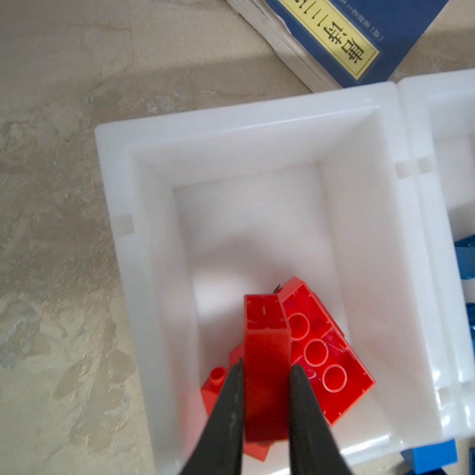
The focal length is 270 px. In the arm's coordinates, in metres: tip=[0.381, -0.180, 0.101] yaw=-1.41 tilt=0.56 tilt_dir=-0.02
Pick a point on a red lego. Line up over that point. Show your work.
Red lego: at (268, 329)
Where the gripper would land: (269, 384)
Gap right in the image ≈ -0.001 m
Gap up in the image ≈ 0.019 m
Image right, in the arm's axes = (cos(yaw), sin(yaw)) = (cos(-1.41), sin(-1.41)) = (0.160, -0.987)
Image up, in the arm's axes = (-sin(yaw), cos(yaw)) = (0.987, 0.160)
Move = gap right × image right + gap up × image up = -0.001 × (0.160, -0.987) + 0.019 × (0.987, 0.160) = (0.019, 0.004) m
Goal = tip + move = (0.381, -0.180) + (0.019, 0.004) = (0.400, -0.176) m
Distance to move = √(0.019² + 0.004²) = 0.019 m
Lined up before moving (within 0.02 m)? 0.019 < 0.02, so yes
